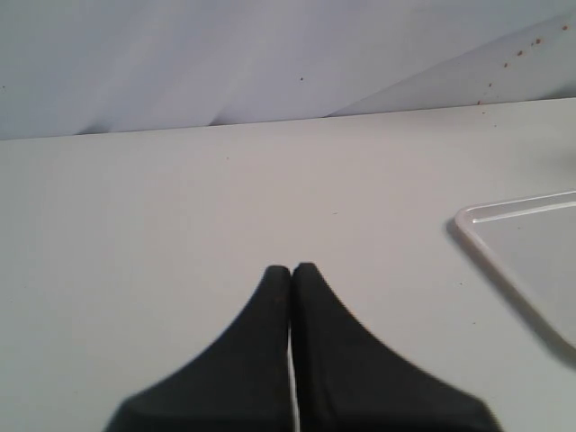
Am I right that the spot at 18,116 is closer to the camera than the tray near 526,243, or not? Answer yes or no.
no
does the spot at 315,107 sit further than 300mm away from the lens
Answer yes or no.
yes
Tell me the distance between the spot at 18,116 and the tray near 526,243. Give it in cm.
Just about 73cm.
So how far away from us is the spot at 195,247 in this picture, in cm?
The depth is 45cm.
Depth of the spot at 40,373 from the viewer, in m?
Looks like 0.33m.
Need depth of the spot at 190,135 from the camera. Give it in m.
I'd say 0.70m.
